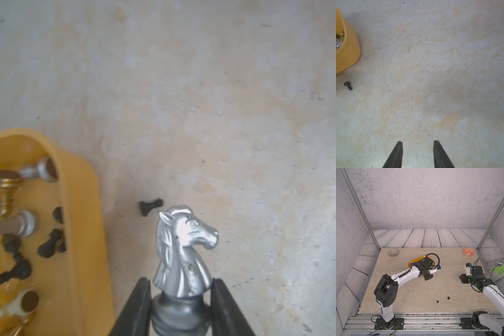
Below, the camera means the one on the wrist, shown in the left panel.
How far away from the fingertips is the yellow rounded plastic storage box at (86, 232) in centimetres? Number only.
11

Fingertips: closer than 1 cm to the silver knight at (183, 250)?
no

